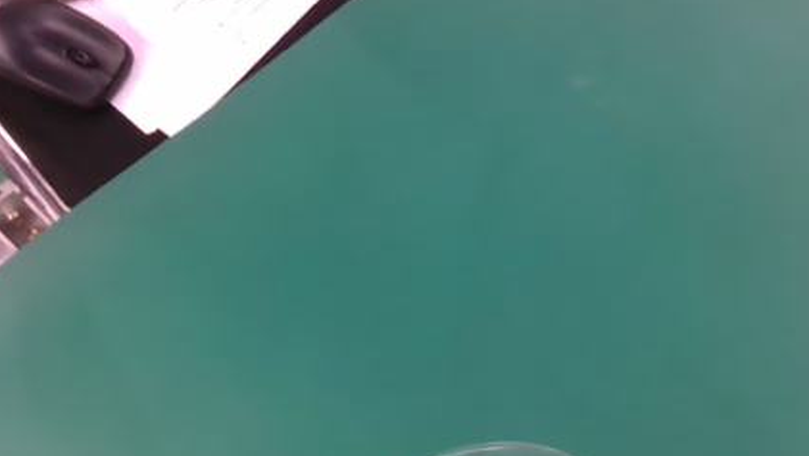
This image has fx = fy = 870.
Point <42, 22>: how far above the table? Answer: 3.1 cm
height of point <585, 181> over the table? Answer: 0.0 cm
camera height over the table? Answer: 45.5 cm
